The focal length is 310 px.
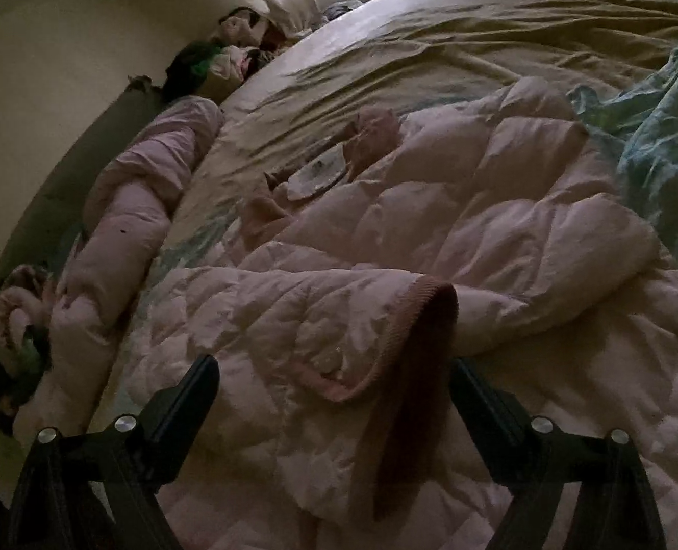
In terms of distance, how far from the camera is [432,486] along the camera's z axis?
0.430ft

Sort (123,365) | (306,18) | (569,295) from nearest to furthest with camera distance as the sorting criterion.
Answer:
(569,295) < (123,365) < (306,18)

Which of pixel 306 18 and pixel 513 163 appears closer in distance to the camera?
pixel 513 163

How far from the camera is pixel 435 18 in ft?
1.502

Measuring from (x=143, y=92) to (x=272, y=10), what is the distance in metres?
1.073

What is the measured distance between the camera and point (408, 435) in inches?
5.92

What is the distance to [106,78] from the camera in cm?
136.0

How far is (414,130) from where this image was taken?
11.26 inches

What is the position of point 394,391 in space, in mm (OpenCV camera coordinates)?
(27, 56, 143)

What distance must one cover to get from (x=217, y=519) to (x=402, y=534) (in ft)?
0.543

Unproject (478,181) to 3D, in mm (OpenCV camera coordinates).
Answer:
(95, -64, 192)

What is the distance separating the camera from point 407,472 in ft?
0.467

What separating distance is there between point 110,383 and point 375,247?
30.77 inches

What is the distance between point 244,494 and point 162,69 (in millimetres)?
2647

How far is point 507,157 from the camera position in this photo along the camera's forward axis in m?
0.176

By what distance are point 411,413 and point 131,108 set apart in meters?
2.058

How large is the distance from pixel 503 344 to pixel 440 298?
0.050 meters

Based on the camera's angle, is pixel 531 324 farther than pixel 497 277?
No

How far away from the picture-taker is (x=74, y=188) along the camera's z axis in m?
1.059

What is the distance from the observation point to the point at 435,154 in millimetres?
215

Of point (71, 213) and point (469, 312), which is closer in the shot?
point (469, 312)

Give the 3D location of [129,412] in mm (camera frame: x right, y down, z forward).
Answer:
(-406, 268, 465)

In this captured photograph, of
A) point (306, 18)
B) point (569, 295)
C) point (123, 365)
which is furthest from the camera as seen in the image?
point (306, 18)
